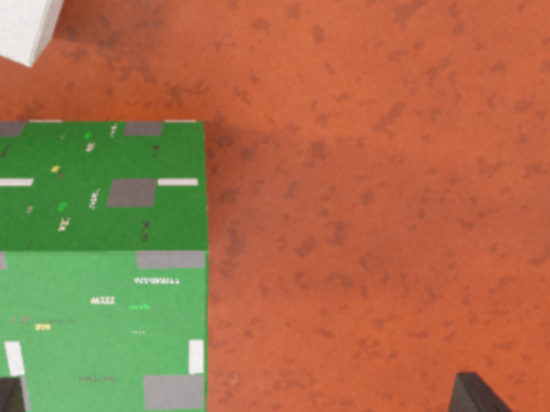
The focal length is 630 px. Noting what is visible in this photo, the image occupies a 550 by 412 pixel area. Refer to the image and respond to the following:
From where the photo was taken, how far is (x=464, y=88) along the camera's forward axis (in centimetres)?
24.2

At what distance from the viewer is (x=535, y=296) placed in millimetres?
297

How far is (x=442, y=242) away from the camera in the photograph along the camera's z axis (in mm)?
277

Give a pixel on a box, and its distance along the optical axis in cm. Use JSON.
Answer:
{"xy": [14, 273], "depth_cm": 15.7}

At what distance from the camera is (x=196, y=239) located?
165 mm
